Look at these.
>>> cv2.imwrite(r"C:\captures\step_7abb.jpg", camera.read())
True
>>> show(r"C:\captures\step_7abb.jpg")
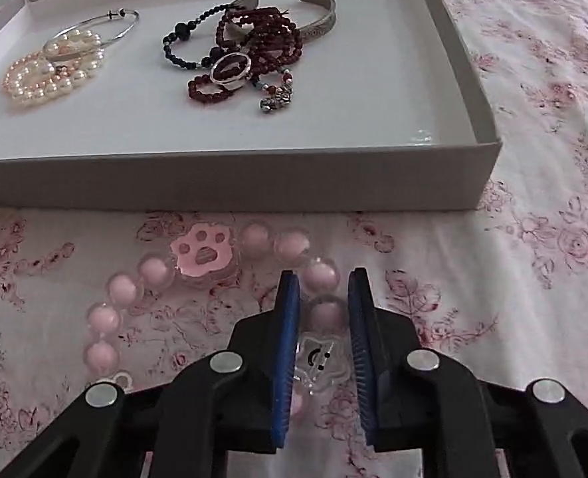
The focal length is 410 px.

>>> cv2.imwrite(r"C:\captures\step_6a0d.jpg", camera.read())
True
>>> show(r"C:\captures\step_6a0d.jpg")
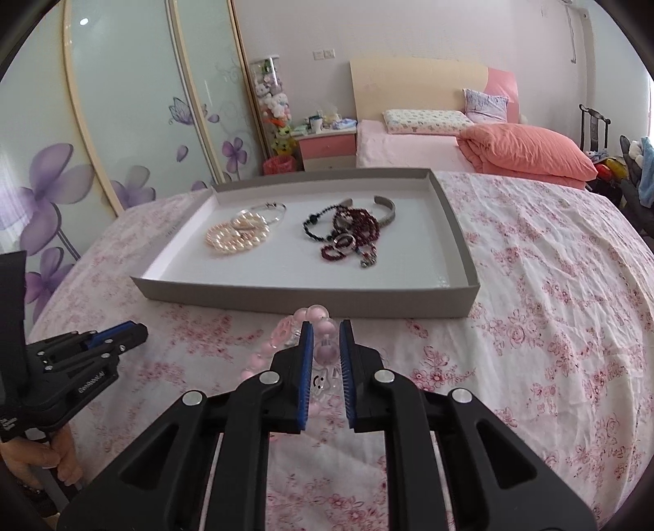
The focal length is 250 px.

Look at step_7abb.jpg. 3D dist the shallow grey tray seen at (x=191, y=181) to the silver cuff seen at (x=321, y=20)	13.0 cm
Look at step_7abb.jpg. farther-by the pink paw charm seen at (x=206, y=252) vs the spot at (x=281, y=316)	4.3 cm
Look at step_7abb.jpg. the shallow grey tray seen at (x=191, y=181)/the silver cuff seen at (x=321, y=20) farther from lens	the silver cuff
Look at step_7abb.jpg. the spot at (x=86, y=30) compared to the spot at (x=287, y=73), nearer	the spot at (x=287, y=73)
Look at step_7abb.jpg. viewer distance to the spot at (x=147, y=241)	14.7 cm
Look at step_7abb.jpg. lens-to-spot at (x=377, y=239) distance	14.1 cm
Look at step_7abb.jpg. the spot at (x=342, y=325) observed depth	12.3 cm
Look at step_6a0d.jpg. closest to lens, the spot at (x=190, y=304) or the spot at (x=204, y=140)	the spot at (x=190, y=304)
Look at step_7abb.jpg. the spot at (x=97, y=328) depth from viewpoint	13.1 cm
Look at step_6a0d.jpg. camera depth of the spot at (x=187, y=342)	18.6 cm
